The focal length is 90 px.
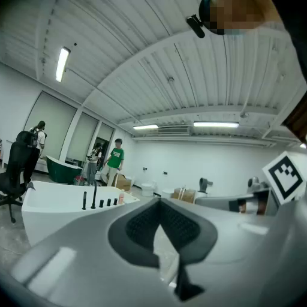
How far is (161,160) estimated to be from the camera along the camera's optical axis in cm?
393.7

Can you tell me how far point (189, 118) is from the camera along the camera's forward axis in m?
2.56

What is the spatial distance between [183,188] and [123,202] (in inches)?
75.08

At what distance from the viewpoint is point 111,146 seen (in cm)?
386.4

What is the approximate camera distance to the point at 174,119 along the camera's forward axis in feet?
9.24

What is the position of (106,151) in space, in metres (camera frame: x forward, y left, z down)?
(3.802, 2.119, -0.067)

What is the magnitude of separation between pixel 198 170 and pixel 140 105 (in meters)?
2.94

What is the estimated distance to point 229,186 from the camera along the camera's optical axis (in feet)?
7.68

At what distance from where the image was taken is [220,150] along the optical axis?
278.1 cm

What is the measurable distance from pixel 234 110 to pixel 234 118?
1.981 ft

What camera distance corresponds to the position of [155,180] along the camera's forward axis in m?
3.80

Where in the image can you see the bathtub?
(59, 206)

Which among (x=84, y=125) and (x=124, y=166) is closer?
(x=84, y=125)

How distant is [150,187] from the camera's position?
3.27m

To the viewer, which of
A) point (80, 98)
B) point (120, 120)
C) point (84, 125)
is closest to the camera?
point (80, 98)

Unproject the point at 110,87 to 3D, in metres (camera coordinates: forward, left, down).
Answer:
(1.890, 1.111, -1.684)

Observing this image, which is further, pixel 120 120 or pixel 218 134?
pixel 120 120

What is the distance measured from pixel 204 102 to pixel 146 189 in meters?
3.23
